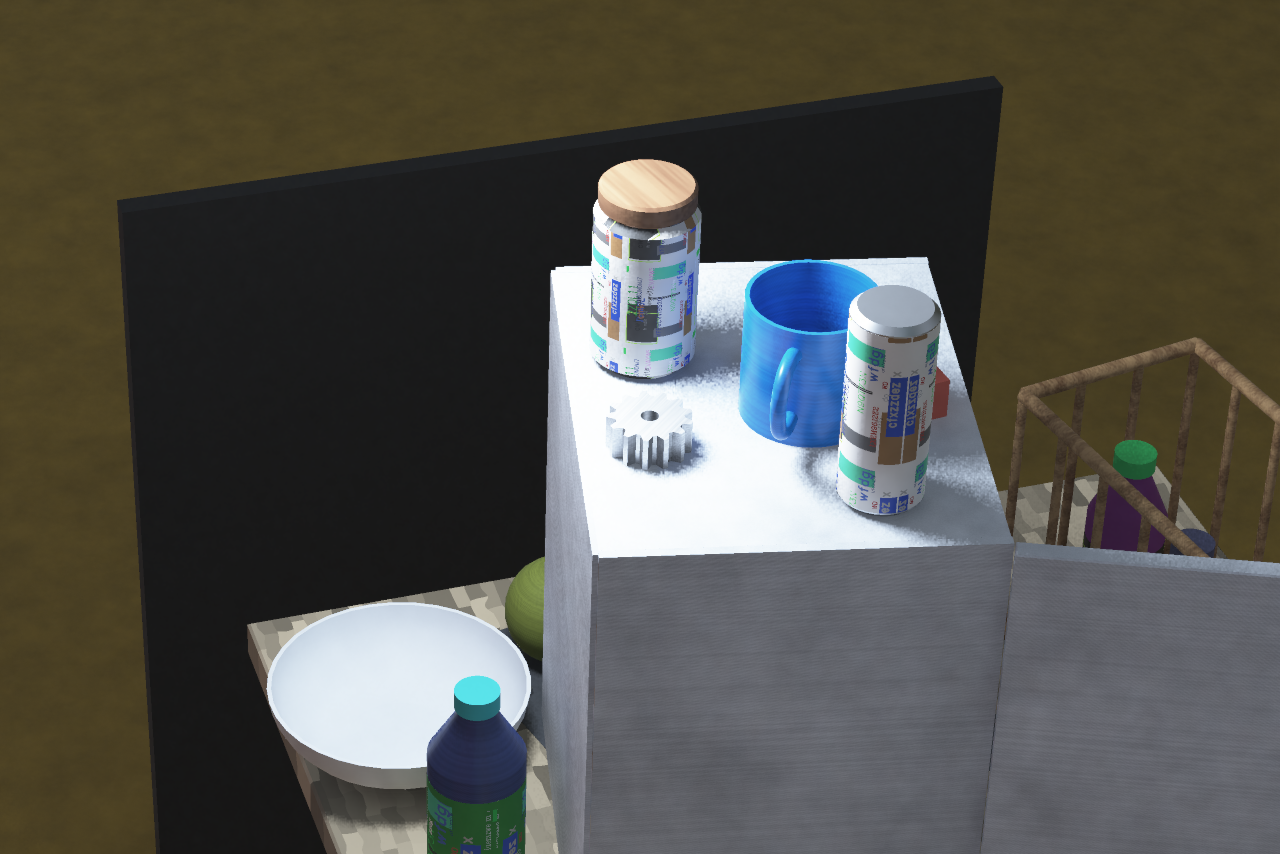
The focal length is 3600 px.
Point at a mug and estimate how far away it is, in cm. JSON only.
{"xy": [797, 350], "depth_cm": 214.7}
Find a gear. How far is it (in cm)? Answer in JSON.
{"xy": [649, 430], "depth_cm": 216.1}
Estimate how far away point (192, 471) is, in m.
2.984
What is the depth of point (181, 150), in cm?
491.5
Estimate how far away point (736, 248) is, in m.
3.036
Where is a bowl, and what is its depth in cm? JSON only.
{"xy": [386, 687], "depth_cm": 256.4}
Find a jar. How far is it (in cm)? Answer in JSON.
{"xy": [645, 269], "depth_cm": 219.1}
